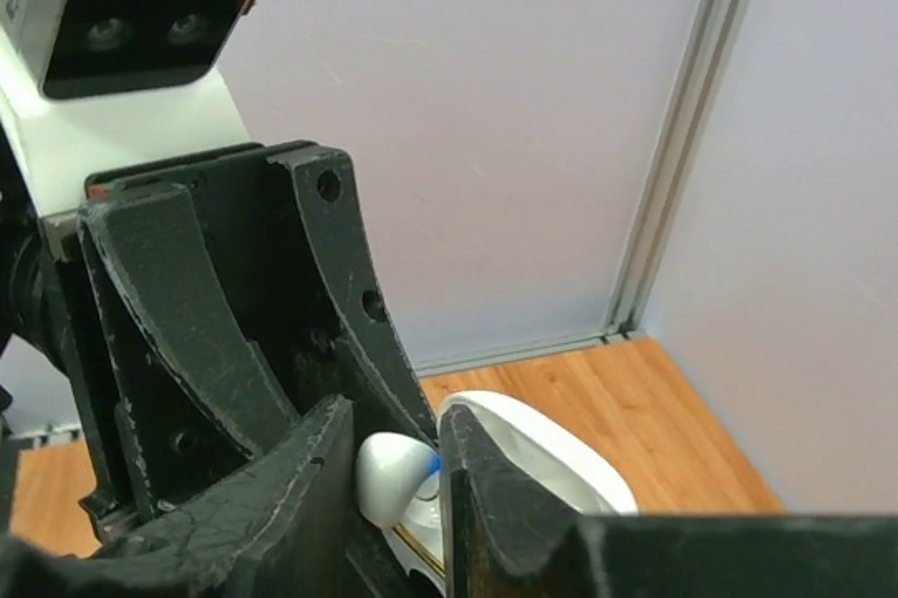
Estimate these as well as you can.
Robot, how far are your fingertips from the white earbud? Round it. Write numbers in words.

one centimetre

